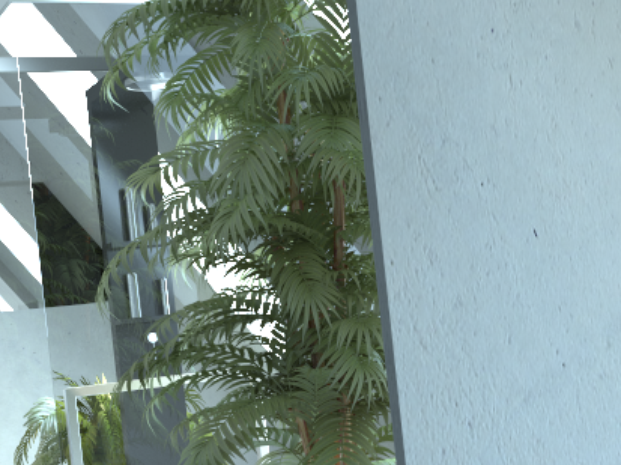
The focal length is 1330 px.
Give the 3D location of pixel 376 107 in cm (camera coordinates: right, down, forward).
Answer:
(10, -19, 211)

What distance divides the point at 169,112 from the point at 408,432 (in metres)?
0.61

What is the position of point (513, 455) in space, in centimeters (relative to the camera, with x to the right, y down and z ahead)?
(33, 36, 215)

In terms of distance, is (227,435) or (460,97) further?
(460,97)

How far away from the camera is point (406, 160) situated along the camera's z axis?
212cm

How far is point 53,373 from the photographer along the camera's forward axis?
73.6 inches

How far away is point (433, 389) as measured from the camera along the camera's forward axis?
2.10 meters

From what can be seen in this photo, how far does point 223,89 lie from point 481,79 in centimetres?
45

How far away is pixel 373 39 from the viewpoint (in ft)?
6.96

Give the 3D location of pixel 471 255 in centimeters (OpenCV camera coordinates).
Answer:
(26, 4, 215)

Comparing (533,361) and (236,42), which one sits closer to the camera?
(236,42)

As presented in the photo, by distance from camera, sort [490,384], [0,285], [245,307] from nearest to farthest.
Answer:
[0,285], [245,307], [490,384]

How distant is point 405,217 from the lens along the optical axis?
6.93 ft

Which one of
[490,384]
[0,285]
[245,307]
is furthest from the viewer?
[490,384]

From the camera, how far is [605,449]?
2.22 m

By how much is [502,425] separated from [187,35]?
79 centimetres

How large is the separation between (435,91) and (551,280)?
1.21 ft

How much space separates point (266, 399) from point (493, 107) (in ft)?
2.03

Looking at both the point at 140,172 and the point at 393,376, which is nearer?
the point at 140,172

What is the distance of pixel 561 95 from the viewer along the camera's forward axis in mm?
2260

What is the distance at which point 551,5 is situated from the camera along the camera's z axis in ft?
7.45

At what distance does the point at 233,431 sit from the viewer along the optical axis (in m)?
1.97

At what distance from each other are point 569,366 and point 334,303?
0.44m
